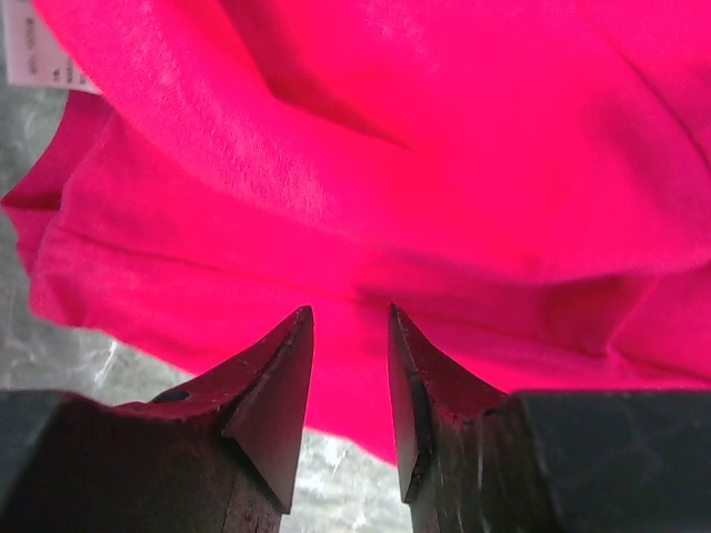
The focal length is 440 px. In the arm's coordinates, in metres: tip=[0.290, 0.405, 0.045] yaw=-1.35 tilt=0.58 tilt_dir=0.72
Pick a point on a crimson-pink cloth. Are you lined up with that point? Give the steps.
Crimson-pink cloth: pixel (490, 167)
Spot straight below the gripper: (369, 291)
Gap right in the picture ≈ 0.041 m
Gap up in the picture ≈ 0.050 m
Picture right, in the arm's axes = (cos(yaw), sin(yaw)) = (cos(-1.35), sin(-1.35)) = (0.219, -0.976)
Picture up, in the arm's axes = (-sin(yaw), cos(yaw)) = (0.976, 0.219)
Move = gap right * picture right + gap up * picture up = 0.041 * (0.219, -0.976) + 0.050 * (0.976, 0.219) = (0.058, -0.029) m
New position = tip + move = (0.290, 0.405) + (0.058, -0.029) = (0.348, 0.376) m
Distance to move = sqrt(0.058^2 + (-0.029)^2) = 0.065 m
Lined up (within 0.02 m)? 0.065 >= 0.02, so no
